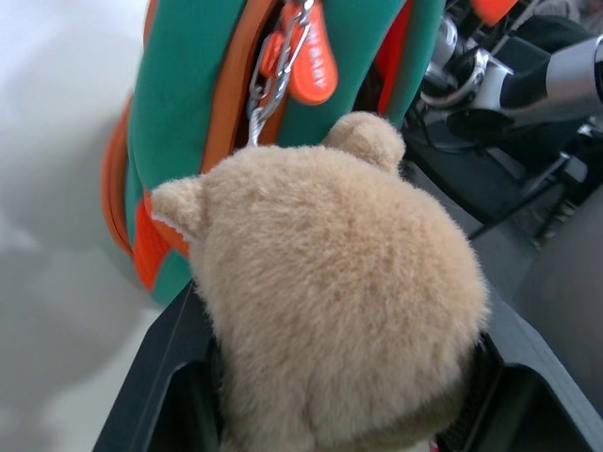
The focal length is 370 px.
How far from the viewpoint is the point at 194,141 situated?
0.408 feet

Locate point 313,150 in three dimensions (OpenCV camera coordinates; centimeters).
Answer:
(0.3, -1.6, 7.9)

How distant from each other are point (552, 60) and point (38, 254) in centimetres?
45.9

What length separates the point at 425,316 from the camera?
6.0 centimetres

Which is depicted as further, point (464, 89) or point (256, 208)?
point (464, 89)

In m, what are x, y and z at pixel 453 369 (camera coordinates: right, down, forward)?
(0.025, 0.024, 0.061)

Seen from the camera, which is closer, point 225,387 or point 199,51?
point 225,387

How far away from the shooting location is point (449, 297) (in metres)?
0.06

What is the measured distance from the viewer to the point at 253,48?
0.11 m

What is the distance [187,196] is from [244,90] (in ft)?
0.18

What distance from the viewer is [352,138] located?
110mm

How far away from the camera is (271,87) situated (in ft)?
0.36

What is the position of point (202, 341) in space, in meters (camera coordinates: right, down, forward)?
(-0.017, 0.020, 0.063)

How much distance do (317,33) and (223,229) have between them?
0.07 metres

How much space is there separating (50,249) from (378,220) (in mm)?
266

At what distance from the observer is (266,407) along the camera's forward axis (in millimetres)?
60

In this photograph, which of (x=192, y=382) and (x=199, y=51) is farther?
(x=199, y=51)

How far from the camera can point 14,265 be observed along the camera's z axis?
0.24m

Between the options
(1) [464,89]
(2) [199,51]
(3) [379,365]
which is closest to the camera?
(3) [379,365]

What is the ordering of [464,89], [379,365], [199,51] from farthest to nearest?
[464,89] → [199,51] → [379,365]

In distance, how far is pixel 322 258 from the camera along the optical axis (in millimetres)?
61

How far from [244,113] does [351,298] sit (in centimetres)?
8.0

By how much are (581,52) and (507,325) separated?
14.71 inches
